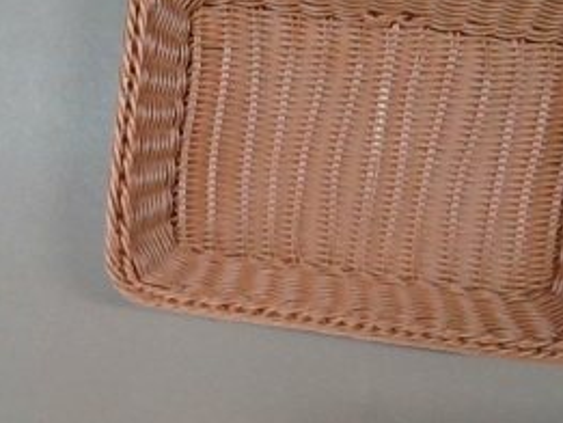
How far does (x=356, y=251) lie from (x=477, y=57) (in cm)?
15.7

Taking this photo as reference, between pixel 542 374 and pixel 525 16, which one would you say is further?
pixel 542 374

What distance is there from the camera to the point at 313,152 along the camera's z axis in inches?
23.63

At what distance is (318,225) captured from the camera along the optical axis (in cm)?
60.2

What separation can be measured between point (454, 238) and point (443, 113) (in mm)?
88

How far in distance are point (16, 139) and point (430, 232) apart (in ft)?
0.998

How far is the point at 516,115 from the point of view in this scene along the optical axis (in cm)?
60.0

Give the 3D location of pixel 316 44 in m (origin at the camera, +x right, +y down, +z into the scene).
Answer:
(0.023, -0.114, 0.597)

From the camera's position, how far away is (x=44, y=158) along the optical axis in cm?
60.1

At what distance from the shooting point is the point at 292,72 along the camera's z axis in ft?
1.962

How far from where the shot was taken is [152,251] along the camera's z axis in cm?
57.7

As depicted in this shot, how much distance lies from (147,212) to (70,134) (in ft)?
0.282

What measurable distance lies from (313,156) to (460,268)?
0.132 meters

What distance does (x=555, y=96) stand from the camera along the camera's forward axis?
600 millimetres

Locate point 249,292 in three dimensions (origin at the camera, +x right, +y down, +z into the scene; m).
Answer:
(-0.022, 0.056, 0.567)

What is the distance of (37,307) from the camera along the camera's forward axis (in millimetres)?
604

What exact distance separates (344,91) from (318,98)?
18mm

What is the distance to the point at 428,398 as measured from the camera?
60.8cm

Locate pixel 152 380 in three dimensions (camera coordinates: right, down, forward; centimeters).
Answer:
(-9.6, 12.6, 60.6)
